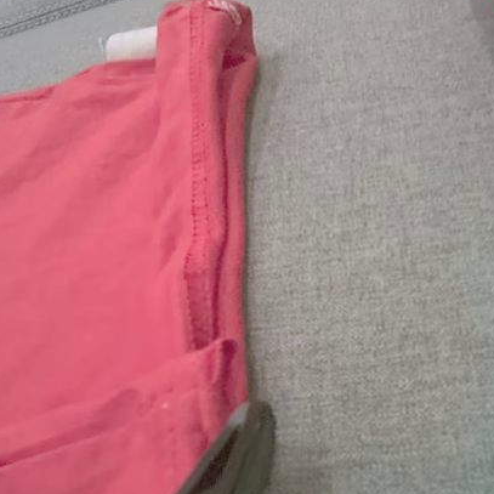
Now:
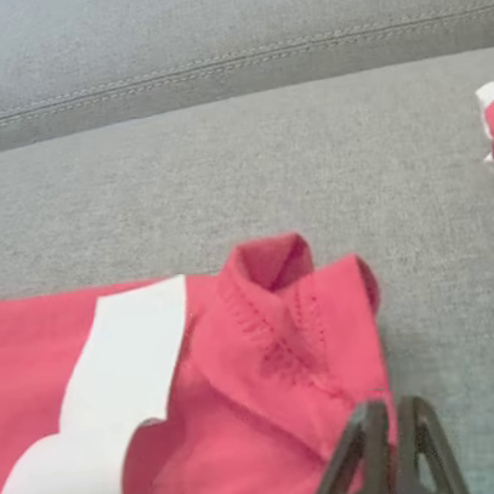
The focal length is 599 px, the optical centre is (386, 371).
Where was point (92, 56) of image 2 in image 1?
out of view
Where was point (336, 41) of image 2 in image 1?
out of view
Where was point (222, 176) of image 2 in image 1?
hidden
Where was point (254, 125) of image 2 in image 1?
out of view
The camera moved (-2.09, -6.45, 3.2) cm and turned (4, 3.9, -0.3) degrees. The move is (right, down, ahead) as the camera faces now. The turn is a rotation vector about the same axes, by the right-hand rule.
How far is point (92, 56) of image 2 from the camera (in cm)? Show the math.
Same point in image 1: out of view, so can't triangulate
Depth: about 42.2 cm
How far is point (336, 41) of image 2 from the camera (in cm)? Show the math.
Same point in image 1: out of view, so can't triangulate
Depth: about 40.6 cm
